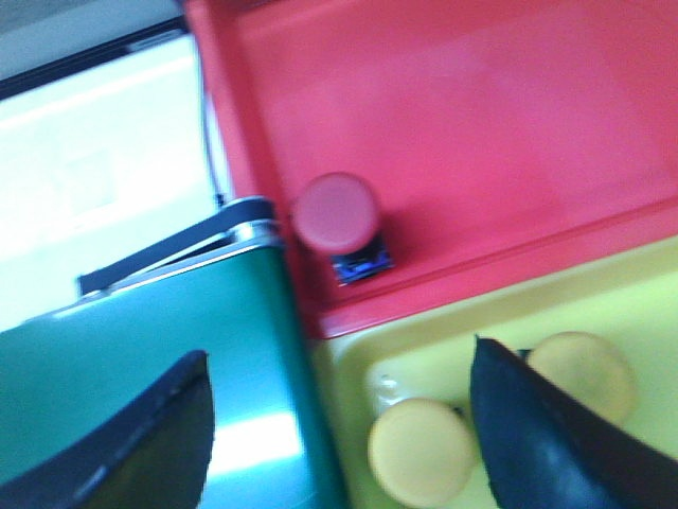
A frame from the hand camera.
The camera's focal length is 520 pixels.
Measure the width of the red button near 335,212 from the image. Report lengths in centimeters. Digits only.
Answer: 3.8
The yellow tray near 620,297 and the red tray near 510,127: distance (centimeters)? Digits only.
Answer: 11.1
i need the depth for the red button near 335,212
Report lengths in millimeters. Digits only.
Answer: 225
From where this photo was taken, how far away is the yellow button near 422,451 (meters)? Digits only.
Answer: 0.192
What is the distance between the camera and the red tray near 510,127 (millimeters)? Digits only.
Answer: 306
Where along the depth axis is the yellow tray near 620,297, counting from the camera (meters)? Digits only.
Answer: 0.271
